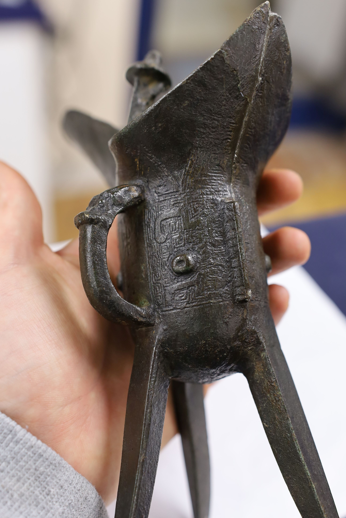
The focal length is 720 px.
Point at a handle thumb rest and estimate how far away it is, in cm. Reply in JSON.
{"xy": [97, 256], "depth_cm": 28.9}
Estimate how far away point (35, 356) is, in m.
0.319
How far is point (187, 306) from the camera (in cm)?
29.5
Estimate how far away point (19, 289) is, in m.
0.328
